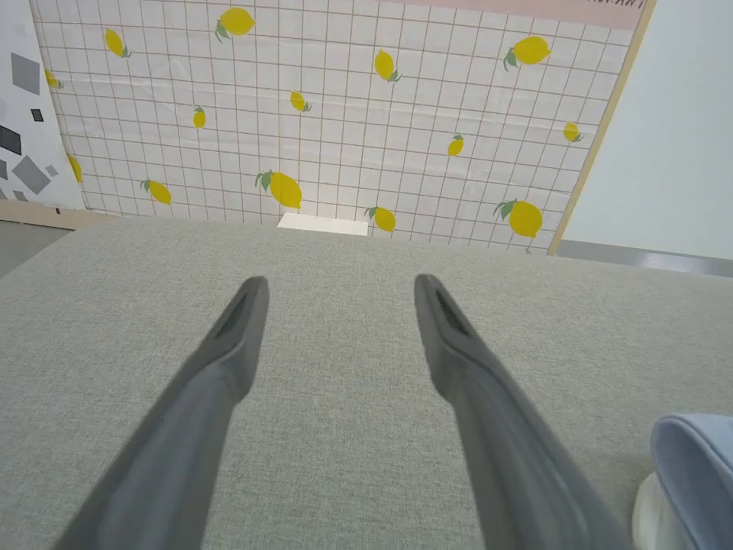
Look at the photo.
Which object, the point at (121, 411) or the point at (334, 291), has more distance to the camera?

point at (334, 291)

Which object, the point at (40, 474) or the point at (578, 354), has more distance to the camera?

point at (578, 354)

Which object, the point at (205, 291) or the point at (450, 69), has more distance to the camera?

point at (450, 69)

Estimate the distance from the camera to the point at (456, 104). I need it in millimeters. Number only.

793

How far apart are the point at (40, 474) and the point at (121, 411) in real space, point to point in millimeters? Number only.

47

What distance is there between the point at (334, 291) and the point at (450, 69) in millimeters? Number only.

642

